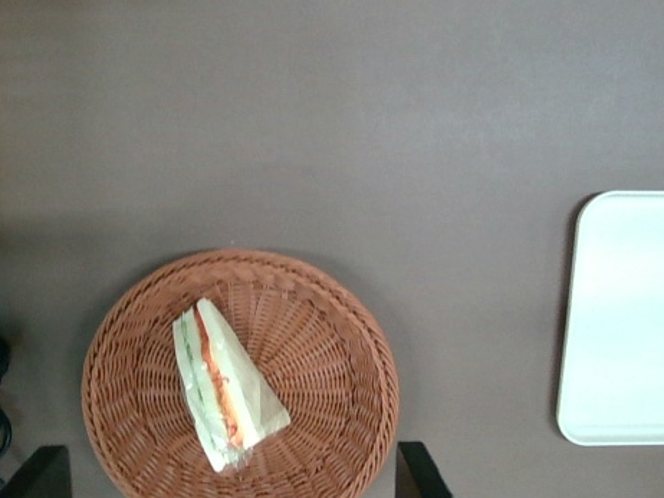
[request] Range to the sandwich near <224, 389>?
A) 21.8 cm
B) 45.9 cm
C) 96.8 cm
D) 204.2 cm
[reply] B
[request] Range to the basket near <331, 445>?
A) 56.1 cm
B) 30.1 cm
C) 16.2 cm
[reply] A
[request] Range to pixel <394, 119>?
A) 15.9 cm
B) 95.6 cm
C) 52.6 cm
D) 28.9 cm
[reply] C
[request] Range to pixel <276, 185>?
A) 52.9 cm
B) 29.5 cm
[reply] A
[request] Range to pixel <78, 50>?
A) 83.5 cm
B) 49.6 cm
[reply] B
[request] Range to pixel <585, 171>?
A) 54.6 cm
B) 116.2 cm
C) 247.2 cm
[reply] A
